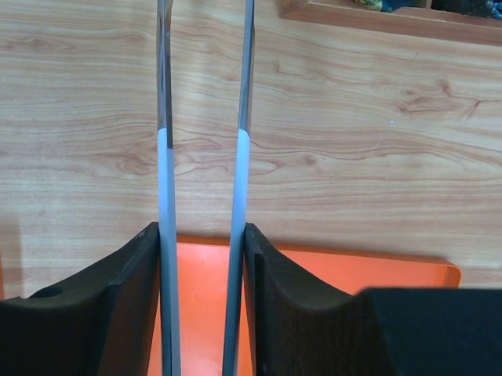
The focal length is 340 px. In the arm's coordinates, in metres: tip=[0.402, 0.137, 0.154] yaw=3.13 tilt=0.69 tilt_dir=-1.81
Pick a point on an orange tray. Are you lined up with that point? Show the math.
Orange tray: at (354, 270)
Spot straight below the gripper: (180, 179)
Offset right in the picture ≈ 0.169 m
Offset up in the picture ≈ -0.097 m
Picture right, in the arm's axes = (cos(yaw), sin(yaw)) = (cos(3.13), sin(3.13)) = (-1.000, 0.012)
Picture up, in the arm's axes = (-sin(yaw), cos(yaw)) = (-0.012, -1.000)
Move = offset right × picture right + offset up × picture up = 0.169 × (-1.000, 0.012) + (-0.097) × (-0.012, -1.000) = (-0.168, 0.099) m
Target = tip + move = (0.402, 0.137) + (-0.168, 0.099) = (0.234, 0.236) m
Length of the move = √((-0.168)² + 0.099²) = 0.195 m
Lined up (within 0.02 m)? 0.195 ≥ 0.02, so no
